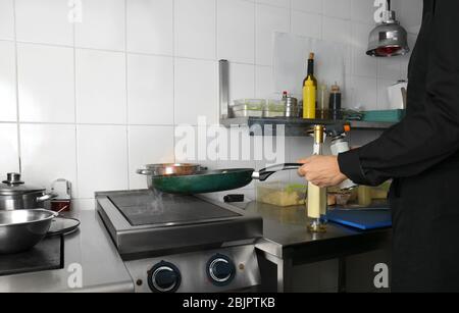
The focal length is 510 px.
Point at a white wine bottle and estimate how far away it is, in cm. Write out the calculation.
Position in the image: (315, 190)
Opposite edges: (315, 231), (318, 125)
Apparent size = √((318 - 315)² + (231 - 125)²) = 106 px
Real size ≈ 32.2 cm
Depth = focal length × real size / apparent size = 510 × 32.2 / 106 = 154.9 cm
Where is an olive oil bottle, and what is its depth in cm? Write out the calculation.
Position in the image: (310, 91)
Opposite edges: (309, 118), (311, 52)
Apparent size = √((311 - 309)² + (118 - 52)²) = 66 px
Real size ≈ 26.2 cm
Depth = focal length × real size / apparent size = 510 × 26.2 / 66 = 202.5 cm
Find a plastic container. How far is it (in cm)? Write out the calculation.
Position in the image: (282, 194)
Opposite edges: (257, 193), (306, 195)
Apparent size = √((306 - 257)² + (195 - 193)²) = 49 px
Real size ≈ 18.9 cm
Depth = focal length × real size / apparent size = 510 × 18.9 / 49 = 196.7 cm
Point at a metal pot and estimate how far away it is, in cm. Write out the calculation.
Position in the image: (168, 170)
Opposite edges: (138, 173), (203, 167)
Apparent size = √((203 - 138)² + (173 - 167)²) = 65 px
Real size ≈ 21.8 cm
Depth = focal length × real size / apparent size = 510 × 21.8 / 65 = 171.0 cm
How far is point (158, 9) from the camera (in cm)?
185.6
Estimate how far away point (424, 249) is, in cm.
129.2
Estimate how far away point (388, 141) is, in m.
1.266
